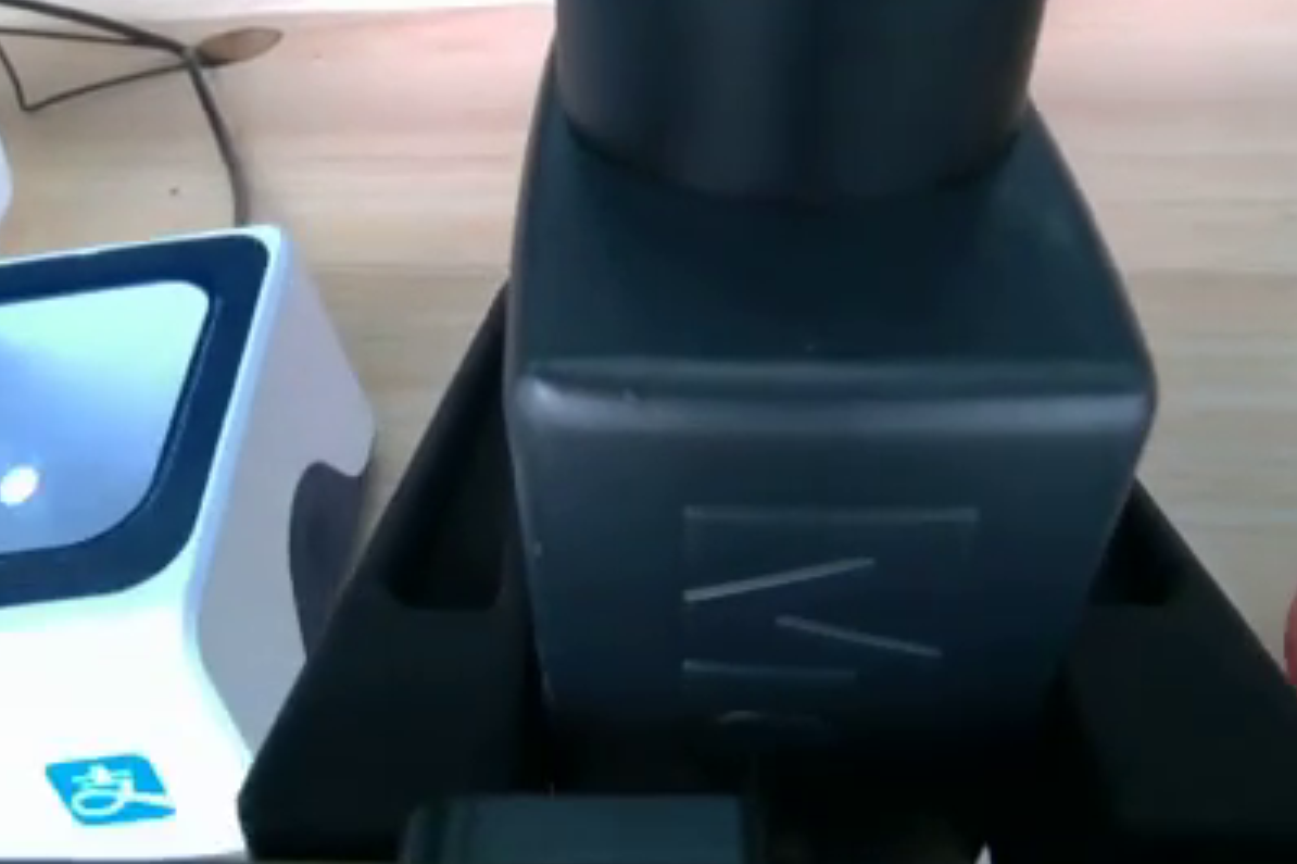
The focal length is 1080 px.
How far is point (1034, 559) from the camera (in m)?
0.06
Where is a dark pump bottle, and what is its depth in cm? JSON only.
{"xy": [835, 383], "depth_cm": 5.7}
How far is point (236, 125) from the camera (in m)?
0.46
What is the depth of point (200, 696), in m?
0.17
